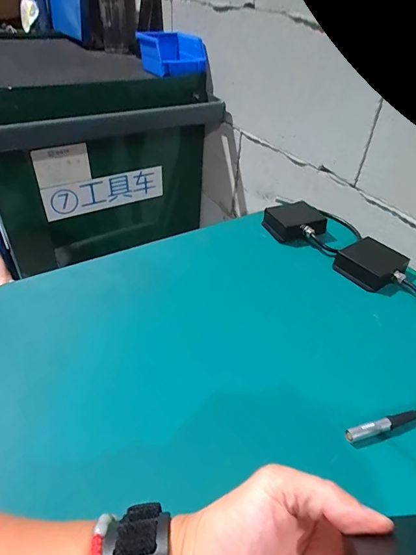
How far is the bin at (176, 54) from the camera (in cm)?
76.1
